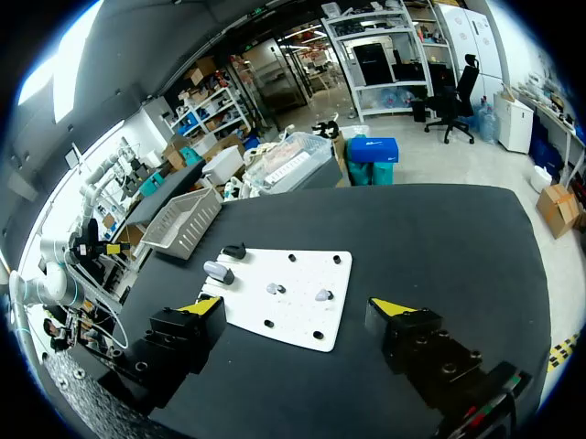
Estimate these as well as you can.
In the depth comparison of the surface at [275, 128] and the surface at [316, 178], the closer one is the surface at [316, 178].
How much farther the surface at [179, 112] is than the surface at [222, 94] from the camera: 1.6 feet.
Looking at the surface at [369, 223] and the surface at [189, 161], what sits nearer the lens is the surface at [369, 223].
The vector from the surface at [275, 128] to the surface at [316, 178] has a length of 11.2 feet.
As the crow flies, the surface at [222, 94] to the surface at [179, 112] is 4.9 feet.
Relative to the camera, the surface at [387, 117] sits at a depth of 7.8 feet.
